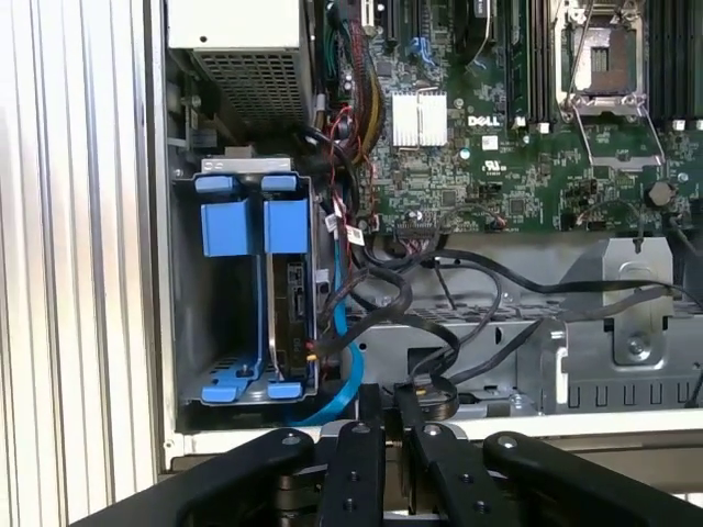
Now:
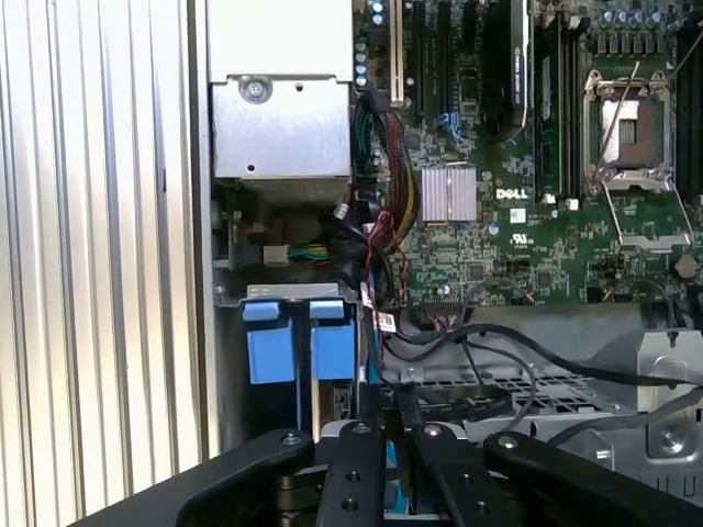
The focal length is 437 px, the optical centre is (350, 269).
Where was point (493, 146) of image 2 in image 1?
[465, 74]
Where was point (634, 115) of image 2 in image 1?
[606, 43]
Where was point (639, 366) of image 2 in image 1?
[605, 271]
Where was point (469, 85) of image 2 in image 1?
[440, 13]
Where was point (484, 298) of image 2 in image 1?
[457, 224]
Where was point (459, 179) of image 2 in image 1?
[430, 104]
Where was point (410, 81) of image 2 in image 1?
[380, 7]
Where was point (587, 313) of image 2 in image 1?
[561, 243]
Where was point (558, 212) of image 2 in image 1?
[529, 137]
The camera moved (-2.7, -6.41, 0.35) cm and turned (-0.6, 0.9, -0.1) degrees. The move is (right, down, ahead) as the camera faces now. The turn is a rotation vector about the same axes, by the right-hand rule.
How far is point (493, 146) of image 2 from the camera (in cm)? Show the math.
Match in image 1: (465, 74)
Lens distortion: small
Without the rotation = (465, 74) rotated by (0.6, -0.9, 0.1) degrees = (459, 69)
Parallax in y = 69 - 146 = -77 px
Pixels from centre = 69 - 269 = -200 px
Depth = (focal length × move down - pixels from centre × move ahead) / parallax = (437 × (-6.41) - (-200) × 0.35) / (-77) = (-2801.17 - (-70)) / (-77) = -2731.17 / (-77) = 35.5 cm
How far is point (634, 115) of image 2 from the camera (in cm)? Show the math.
Match in image 1: (606, 43)
Lens distortion: small
Without the rotation = (606, 43) rotated by (0.6, -0.9, 0.1) degrees = (599, 40)
Parallax in y = 40 - 115 = -75 px
Pixels from centre = 40 - 269 = -229 px
Depth = (focal length × move down - pixels from centre × move ahead) / parallax = (437 × (-6.41) - (-229) × 0.35) / (-75) = (-2801.17 - (-80.15)) / (-75) = -2721.02 / (-75) = 36.3 cm
